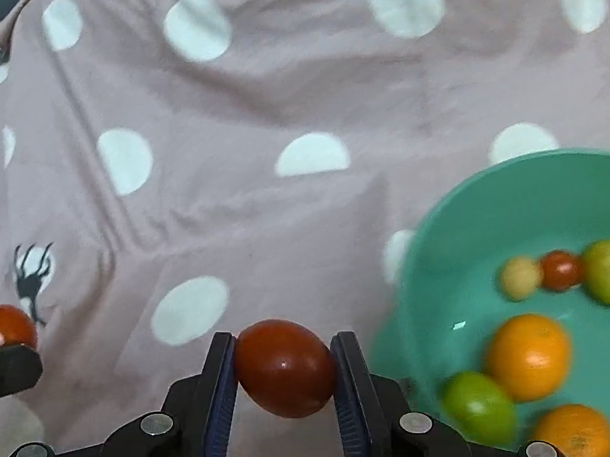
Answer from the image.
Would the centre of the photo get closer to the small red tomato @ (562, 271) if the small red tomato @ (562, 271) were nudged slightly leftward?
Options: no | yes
yes
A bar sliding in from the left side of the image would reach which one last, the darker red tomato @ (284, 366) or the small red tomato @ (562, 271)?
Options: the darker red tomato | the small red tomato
the small red tomato
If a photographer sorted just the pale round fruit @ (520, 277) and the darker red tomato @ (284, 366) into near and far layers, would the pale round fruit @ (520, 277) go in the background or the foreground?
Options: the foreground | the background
the background
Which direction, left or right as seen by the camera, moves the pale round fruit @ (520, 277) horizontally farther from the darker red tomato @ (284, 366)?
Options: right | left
right
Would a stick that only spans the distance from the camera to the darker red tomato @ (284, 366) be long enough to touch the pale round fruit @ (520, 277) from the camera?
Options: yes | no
no
